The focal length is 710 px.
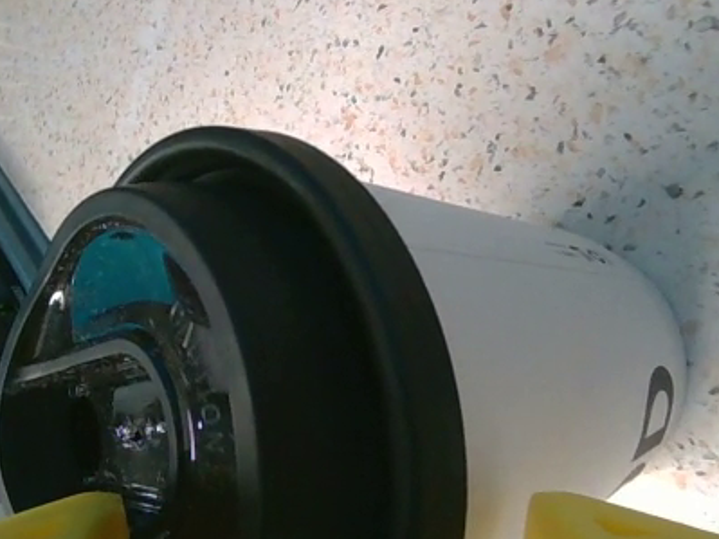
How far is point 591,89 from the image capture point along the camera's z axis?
0.177 meters

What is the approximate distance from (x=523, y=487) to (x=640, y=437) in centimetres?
5.1

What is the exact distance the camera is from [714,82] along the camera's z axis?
157mm

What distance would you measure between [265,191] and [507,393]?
0.140 ft

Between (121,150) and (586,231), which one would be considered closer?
(586,231)

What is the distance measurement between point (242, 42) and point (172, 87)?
0.183 feet

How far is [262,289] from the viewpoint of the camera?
3.16 inches

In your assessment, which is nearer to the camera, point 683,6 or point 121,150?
point 683,6

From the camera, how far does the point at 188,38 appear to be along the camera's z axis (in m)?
0.308

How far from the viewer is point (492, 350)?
0.321 feet

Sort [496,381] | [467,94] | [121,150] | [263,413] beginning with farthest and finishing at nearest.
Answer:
1. [121,150]
2. [467,94]
3. [496,381]
4. [263,413]

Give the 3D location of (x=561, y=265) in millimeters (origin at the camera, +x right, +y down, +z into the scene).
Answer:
(36, -1, 129)

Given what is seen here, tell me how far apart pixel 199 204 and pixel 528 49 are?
0.425ft

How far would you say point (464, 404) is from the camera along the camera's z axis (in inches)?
3.51

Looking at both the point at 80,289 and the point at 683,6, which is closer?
the point at 80,289

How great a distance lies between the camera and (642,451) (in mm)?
145

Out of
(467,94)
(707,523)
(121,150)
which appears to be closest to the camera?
(707,523)

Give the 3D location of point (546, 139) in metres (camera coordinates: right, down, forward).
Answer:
(0.048, -0.034, 0.186)

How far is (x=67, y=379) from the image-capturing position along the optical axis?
11.4cm

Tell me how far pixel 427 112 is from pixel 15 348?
136mm

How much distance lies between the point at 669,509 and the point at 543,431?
8.1 centimetres

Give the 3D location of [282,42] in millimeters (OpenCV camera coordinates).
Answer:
(-29, -85, 262)

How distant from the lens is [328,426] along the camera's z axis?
0.078 meters
